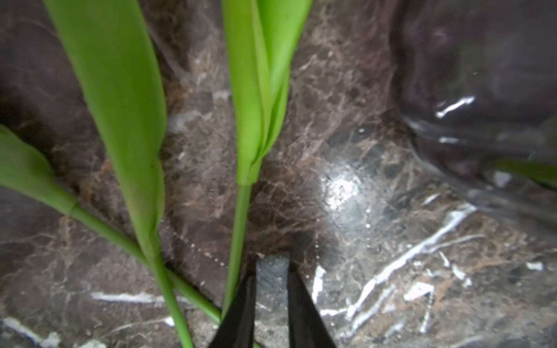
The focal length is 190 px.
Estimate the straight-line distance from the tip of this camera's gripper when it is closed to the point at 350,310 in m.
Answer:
0.044

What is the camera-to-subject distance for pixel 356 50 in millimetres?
64

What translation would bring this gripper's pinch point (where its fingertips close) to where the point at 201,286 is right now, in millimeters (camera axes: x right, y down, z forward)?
(-35, 2, 2)

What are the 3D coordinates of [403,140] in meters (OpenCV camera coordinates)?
(0.050, -0.012, 0.073)

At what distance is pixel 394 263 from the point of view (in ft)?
0.300

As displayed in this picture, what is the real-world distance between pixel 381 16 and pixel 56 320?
201mm

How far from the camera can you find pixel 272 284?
0.096 meters

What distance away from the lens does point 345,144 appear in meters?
0.074

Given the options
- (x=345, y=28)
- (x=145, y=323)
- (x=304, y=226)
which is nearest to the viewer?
(x=345, y=28)

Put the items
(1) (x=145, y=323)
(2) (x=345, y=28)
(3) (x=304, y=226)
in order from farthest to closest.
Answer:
(1) (x=145, y=323), (3) (x=304, y=226), (2) (x=345, y=28)

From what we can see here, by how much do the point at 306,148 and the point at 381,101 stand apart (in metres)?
0.030

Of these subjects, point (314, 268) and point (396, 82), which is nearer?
point (396, 82)

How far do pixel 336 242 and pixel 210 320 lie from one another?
0.078m

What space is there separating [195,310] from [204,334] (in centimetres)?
1.7

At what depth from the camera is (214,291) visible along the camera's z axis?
0.098m

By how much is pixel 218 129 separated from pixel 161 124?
19 mm

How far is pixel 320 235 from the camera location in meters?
0.087

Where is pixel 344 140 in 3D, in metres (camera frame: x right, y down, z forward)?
(0.027, -0.012, 0.074)

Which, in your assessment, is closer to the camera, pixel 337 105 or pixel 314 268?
pixel 337 105

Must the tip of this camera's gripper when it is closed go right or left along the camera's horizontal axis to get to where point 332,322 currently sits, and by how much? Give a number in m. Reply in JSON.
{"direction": "right", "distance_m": 0.032}

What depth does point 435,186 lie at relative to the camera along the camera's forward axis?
0.079 metres

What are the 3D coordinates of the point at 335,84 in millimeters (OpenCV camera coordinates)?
(22, -29, 68)

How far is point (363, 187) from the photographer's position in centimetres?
8.0

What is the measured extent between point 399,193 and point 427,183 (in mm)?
11

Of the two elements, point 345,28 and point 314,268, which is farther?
point 314,268

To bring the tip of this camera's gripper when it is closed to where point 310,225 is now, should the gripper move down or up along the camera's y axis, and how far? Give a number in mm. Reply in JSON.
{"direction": "up", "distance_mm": 29}

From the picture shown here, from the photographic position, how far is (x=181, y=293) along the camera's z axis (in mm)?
95
